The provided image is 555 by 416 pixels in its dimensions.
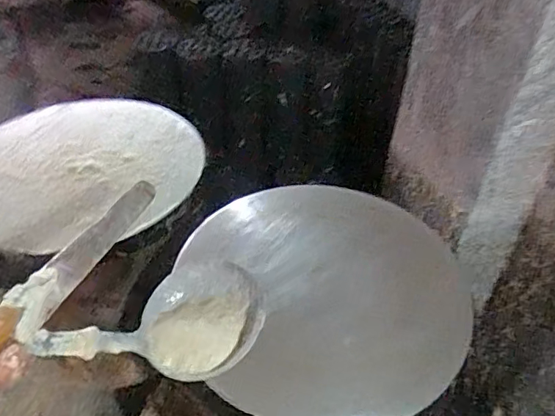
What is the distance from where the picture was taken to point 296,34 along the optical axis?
1466 millimetres

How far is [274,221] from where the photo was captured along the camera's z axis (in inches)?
29.27

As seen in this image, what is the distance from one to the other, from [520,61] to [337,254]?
34.1cm

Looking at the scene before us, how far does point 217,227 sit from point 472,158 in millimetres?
401

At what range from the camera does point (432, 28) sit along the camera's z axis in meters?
0.73

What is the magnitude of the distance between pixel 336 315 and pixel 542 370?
1.597 ft

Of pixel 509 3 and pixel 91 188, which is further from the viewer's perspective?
pixel 91 188

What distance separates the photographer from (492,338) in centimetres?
95.0

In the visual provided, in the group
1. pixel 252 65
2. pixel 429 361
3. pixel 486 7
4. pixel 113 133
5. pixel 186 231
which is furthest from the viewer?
pixel 252 65

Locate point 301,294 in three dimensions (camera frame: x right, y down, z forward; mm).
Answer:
(30, 108, 621)

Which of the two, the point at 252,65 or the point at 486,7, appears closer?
the point at 486,7

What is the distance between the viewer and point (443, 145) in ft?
2.67

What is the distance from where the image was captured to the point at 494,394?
0.93 metres

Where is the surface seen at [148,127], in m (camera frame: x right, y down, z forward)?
(-0.231, -0.146, 0.889)

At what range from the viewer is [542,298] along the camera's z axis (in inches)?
32.37

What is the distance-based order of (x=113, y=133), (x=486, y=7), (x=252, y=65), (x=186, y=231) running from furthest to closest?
(x=252, y=65) → (x=113, y=133) → (x=186, y=231) → (x=486, y=7)

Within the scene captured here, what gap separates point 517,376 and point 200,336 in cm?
74.4

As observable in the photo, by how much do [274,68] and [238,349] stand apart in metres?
0.86

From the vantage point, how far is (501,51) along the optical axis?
62.1 centimetres

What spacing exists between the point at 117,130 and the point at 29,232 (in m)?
0.26

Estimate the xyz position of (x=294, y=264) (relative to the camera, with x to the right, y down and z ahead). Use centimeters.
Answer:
(2.3, 7.6, 66.6)

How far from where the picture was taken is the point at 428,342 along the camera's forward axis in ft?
1.87

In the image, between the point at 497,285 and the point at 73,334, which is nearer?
the point at 73,334
